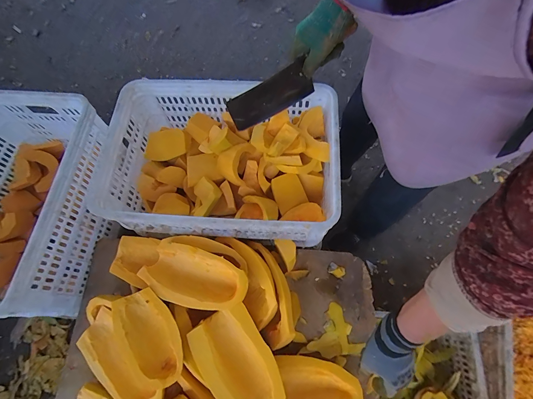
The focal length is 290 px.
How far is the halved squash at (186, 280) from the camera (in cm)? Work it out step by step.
Opposite edges: (143, 266), (243, 299)
Real size ≈ 22.8 cm
Size in the image = √((243 − 143)² + (299 − 266)²) = 105 px
Depth = focal length × real size ÷ size in the image = 290 × 22.8 ÷ 105 = 63.0 cm
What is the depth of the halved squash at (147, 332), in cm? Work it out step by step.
Opposite edges: (130, 295), (171, 385)
Real size ≈ 19.4 cm
Size in the image = √((171 − 130)² + (385 − 295)²) = 99 px
Depth = focal length × real size ÷ size in the image = 290 × 19.4 ÷ 99 = 56.8 cm
